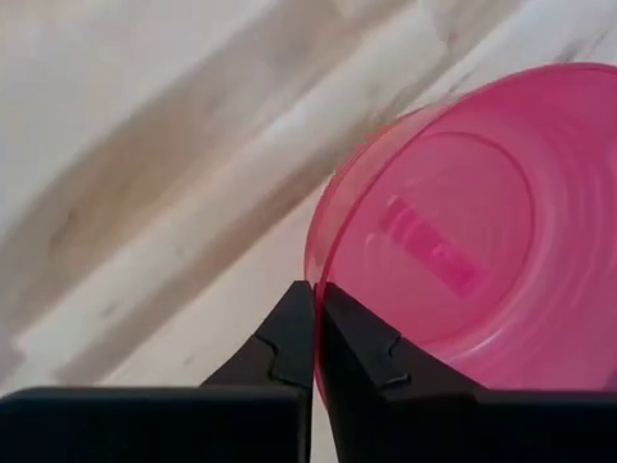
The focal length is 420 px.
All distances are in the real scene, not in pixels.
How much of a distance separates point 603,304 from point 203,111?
0.600 feet

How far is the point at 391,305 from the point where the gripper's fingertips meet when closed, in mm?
42

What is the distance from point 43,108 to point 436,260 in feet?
0.575

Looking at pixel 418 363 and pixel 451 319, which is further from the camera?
pixel 451 319

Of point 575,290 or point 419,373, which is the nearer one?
point 419,373

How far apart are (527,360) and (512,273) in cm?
3.1

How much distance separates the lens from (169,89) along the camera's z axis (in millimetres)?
195

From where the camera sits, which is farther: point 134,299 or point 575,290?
point 134,299

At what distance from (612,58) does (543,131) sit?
252 mm

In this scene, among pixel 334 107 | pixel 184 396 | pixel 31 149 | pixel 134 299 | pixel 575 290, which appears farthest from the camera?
pixel 334 107

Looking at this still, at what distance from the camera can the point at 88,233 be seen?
0.190 meters

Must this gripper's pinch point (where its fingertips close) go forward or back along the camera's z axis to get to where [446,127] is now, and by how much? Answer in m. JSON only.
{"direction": "forward", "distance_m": 0.024}

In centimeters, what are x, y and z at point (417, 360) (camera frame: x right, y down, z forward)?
(1.7, 2.0, 6.7)

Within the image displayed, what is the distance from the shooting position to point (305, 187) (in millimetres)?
232

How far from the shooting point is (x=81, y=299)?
0.193 meters

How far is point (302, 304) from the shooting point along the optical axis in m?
0.090

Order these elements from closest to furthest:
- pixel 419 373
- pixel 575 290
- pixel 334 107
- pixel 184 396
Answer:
1. pixel 184 396
2. pixel 419 373
3. pixel 575 290
4. pixel 334 107

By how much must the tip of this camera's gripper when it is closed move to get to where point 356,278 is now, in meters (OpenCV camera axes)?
(0.013, -0.006, 0.025)

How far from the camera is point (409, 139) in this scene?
131 mm

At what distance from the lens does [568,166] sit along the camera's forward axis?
14.0cm

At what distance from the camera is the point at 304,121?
0.741ft

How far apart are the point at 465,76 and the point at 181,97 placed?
0.175 metres

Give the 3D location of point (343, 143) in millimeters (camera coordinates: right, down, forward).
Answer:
(19, -50, 238)

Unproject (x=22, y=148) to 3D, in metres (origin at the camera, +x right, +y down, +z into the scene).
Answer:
(-0.126, -0.037, 0.174)

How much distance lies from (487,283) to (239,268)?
0.123 metres

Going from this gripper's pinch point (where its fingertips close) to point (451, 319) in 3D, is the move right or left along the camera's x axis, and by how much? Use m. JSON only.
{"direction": "right", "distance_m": 0.049}

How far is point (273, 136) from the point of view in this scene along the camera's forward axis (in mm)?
220
